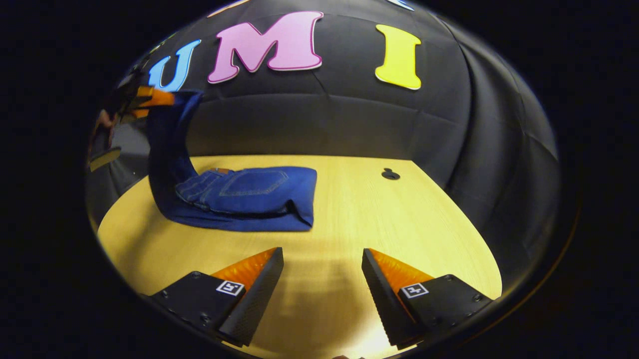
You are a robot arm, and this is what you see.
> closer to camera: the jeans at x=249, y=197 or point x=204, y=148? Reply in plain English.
In the depth comparison of the jeans at x=249, y=197 and point x=204, y=148, the closer one is the jeans at x=249, y=197.
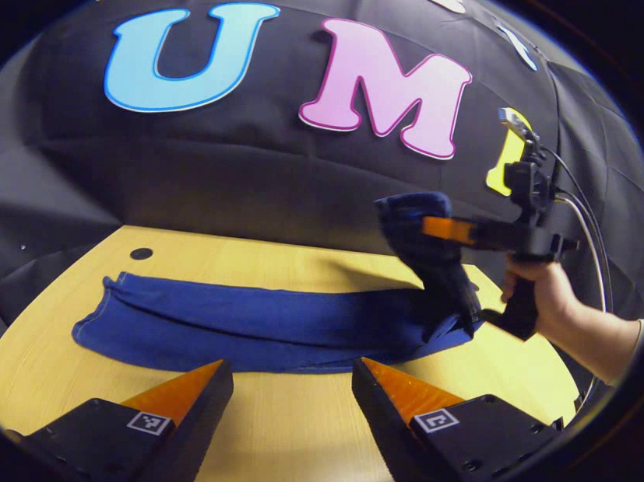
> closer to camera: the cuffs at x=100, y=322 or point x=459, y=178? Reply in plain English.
In the depth comparison of the cuffs at x=100, y=322 and point x=459, y=178, the closer one is the cuffs at x=100, y=322.
